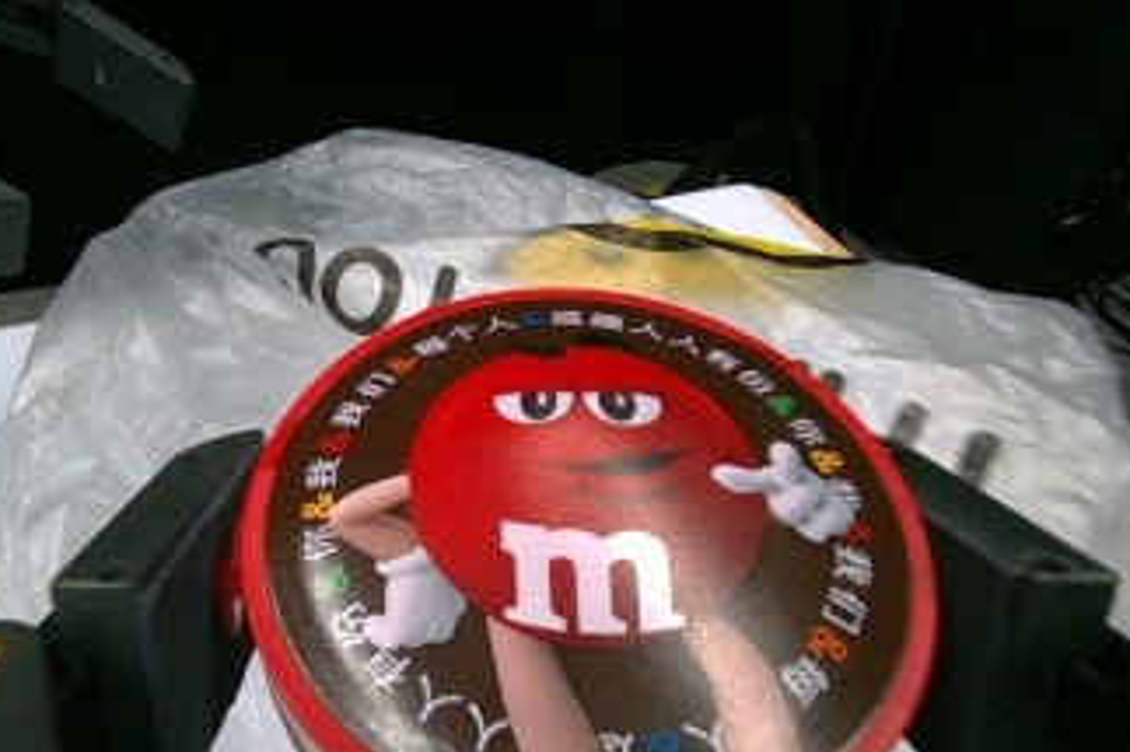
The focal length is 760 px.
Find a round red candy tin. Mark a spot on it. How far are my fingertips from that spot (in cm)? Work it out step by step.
Where the fingertips would meet: at (527, 463), depth ≈ 11.2 cm
Round red candy tin: at (589, 596), depth ≈ 5.5 cm
Ahead = object depth − fingertip depth = 5.5 − 11.2 = -5.7 cm
Right of the fingertips ≈ 0.0 cm
Down from the fingertips ≈ 0.6 cm
Straight-line distance = √(ahead² + right² + down²) = √((-5.7)² + 0.0² + 0.6²) = 5.7 cm
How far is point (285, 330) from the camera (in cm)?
27.1
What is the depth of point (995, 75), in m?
1.250
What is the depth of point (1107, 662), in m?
0.063
